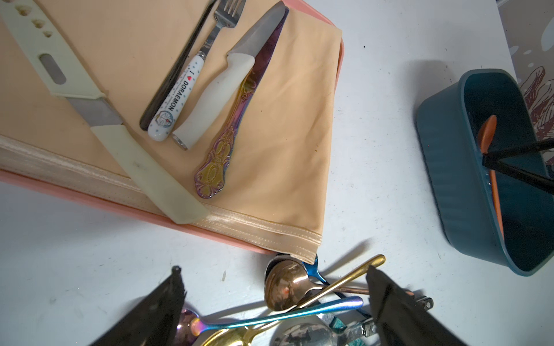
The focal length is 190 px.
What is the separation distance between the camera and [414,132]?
0.959 ft

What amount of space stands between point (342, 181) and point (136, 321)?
0.21 metres

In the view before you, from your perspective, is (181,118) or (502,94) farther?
(502,94)

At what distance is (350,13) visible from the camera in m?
0.28

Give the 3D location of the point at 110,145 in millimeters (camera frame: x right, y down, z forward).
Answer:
(-127, -17, 150)

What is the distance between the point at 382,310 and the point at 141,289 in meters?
0.17

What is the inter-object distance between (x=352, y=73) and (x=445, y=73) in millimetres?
213

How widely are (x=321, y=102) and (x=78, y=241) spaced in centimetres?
24.0

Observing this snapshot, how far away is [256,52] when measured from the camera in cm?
20.4

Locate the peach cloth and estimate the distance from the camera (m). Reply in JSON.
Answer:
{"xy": [270, 149], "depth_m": 0.201}

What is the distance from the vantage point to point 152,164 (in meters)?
0.15

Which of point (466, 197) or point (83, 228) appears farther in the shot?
point (466, 197)

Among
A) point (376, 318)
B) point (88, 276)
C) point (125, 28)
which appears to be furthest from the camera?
point (125, 28)

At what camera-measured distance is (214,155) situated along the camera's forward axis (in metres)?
0.18

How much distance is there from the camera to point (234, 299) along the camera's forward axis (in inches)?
6.98

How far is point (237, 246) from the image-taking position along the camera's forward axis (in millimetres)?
170

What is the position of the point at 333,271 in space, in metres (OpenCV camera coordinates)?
(0.064, 0.106, 0.216)

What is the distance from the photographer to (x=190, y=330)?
0.16 metres
